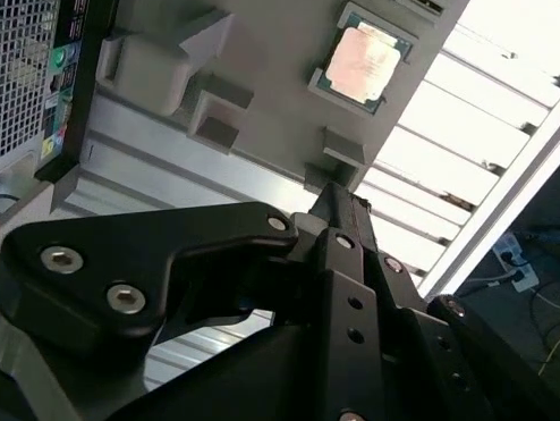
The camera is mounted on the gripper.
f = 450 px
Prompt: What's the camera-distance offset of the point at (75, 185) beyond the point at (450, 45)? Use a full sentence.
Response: The point at (75, 185) is more remote from the camera than the point at (450, 45) by 6.9 cm.

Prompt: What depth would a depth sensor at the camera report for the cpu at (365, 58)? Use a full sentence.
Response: The camera is separated from the cpu at (365, 58) by 31.2 cm.

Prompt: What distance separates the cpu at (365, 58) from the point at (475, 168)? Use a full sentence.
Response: The 3D distance between the cpu at (365, 58) and the point at (475, 168) comes to 13.6 cm.

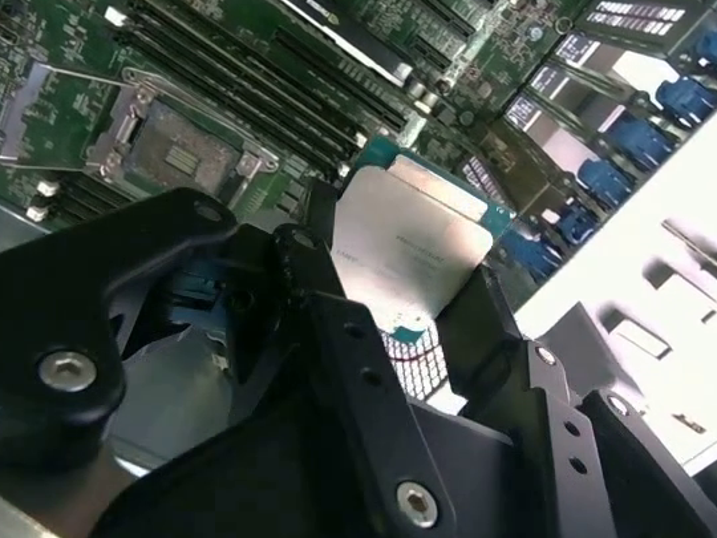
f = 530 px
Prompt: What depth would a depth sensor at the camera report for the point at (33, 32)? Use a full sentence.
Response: The camera is separated from the point at (33, 32) by 29.6 cm.

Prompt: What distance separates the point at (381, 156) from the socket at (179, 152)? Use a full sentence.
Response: The 3D distance between the point at (381, 156) and the socket at (179, 152) comes to 23.1 cm.

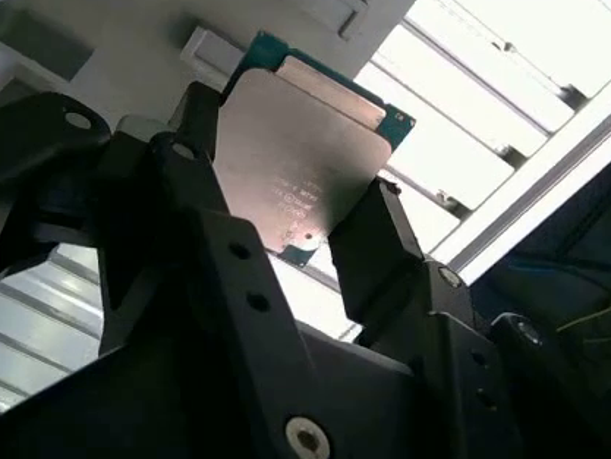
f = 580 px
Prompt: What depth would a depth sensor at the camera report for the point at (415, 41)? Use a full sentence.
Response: The camera is separated from the point at (415, 41) by 27.2 cm.

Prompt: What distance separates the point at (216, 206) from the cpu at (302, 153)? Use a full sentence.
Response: The 3D distance between the point at (216, 206) and the cpu at (302, 153) comes to 5.0 cm.

